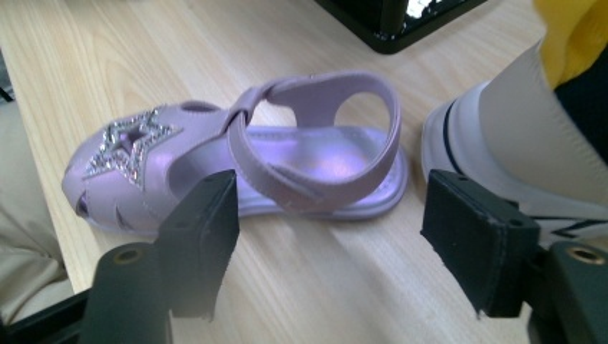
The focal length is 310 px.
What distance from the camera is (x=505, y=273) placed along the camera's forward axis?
6.9cm

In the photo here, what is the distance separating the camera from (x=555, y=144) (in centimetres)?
11.0

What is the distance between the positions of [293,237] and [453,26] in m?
0.19

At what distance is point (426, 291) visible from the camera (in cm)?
14.6

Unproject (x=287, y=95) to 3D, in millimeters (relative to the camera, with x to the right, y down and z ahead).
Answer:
(-7, -36, 146)

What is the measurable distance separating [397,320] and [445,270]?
0.03m

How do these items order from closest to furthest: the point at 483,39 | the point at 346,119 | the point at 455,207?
the point at 455,207 < the point at 346,119 < the point at 483,39

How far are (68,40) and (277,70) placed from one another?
186 mm

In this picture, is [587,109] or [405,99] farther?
[405,99]

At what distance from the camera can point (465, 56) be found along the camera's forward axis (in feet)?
0.70

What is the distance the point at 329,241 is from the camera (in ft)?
0.53

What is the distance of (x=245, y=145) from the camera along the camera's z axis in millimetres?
123

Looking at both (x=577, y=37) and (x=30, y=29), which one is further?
(x=30, y=29)

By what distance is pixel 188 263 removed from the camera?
0.227ft

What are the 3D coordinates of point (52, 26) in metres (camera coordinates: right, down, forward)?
(-0.219, -0.126, 0.269)

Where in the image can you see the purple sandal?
(237, 165)

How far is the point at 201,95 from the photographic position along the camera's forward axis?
0.713 feet

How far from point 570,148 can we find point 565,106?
1.5 cm
